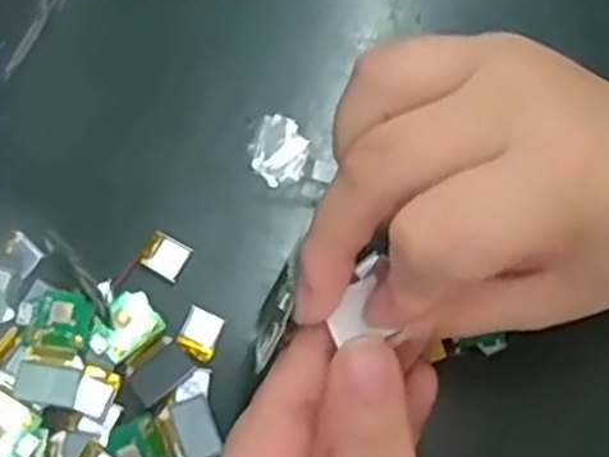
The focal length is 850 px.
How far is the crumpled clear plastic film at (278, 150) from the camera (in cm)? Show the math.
Edges: (277, 113), (277, 188)
True size ~ 3.0 cm
Apparent size = 188 - 113 = 75 px
Distance from the camera = focal length * true size / apparent size = 850 * 3.0 / 75 = 34.0 cm
